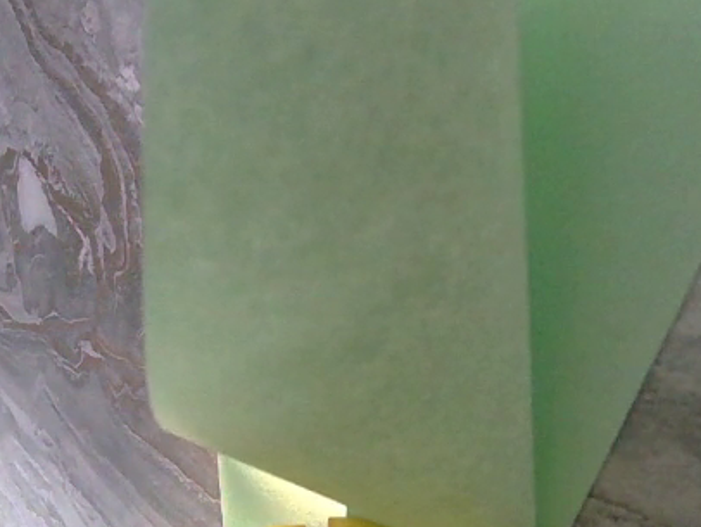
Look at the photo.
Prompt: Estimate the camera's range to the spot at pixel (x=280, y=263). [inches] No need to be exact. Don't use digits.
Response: three inches

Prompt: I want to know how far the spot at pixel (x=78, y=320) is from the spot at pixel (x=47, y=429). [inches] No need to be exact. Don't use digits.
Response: two inches

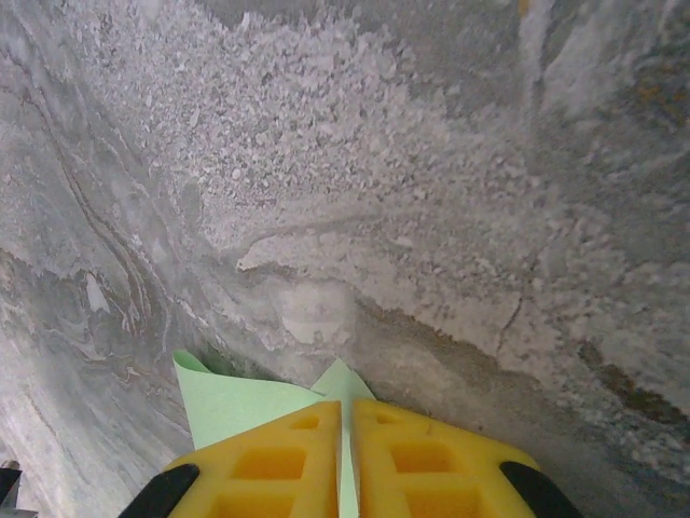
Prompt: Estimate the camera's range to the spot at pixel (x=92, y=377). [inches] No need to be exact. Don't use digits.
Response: eight inches

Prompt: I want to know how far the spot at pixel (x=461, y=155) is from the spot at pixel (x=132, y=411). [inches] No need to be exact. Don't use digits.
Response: seven inches

